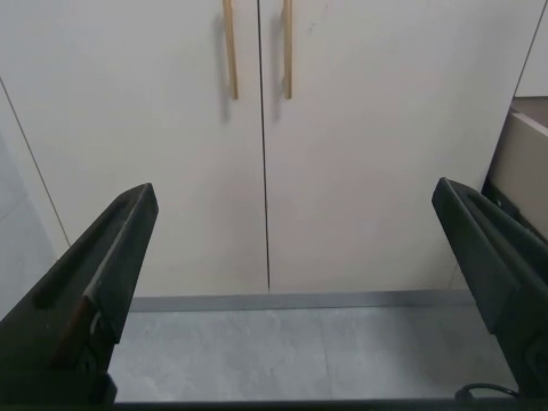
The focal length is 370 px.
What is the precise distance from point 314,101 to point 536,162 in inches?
13.27

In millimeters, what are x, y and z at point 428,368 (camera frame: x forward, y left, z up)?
(796, -336, -353)

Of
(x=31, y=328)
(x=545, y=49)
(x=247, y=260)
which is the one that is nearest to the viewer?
(x=31, y=328)

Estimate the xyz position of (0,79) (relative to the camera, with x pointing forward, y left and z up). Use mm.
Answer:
(522, 395, 182)

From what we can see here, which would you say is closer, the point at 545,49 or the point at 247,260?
the point at 545,49

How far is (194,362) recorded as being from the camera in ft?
2.64

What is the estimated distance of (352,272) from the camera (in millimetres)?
775

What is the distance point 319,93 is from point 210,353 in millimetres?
602

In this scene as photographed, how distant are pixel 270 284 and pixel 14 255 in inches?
18.49

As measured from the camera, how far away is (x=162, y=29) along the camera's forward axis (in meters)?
0.49

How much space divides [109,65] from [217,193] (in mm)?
257

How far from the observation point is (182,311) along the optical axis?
0.89 meters

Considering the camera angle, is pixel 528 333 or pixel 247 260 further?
pixel 247 260

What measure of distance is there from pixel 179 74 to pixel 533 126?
0.53m

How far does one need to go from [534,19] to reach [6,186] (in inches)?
32.16

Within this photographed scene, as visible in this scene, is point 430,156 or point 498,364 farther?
point 498,364

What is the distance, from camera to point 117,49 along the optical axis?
1.659 feet

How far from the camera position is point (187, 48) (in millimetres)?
509

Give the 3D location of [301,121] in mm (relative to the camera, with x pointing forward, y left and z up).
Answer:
(576, -43, 131)

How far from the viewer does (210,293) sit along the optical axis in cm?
79.8

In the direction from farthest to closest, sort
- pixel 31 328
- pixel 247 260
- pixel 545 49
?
1. pixel 247 260
2. pixel 545 49
3. pixel 31 328

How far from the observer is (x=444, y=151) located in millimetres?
613

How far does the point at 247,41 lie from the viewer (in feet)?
1.67
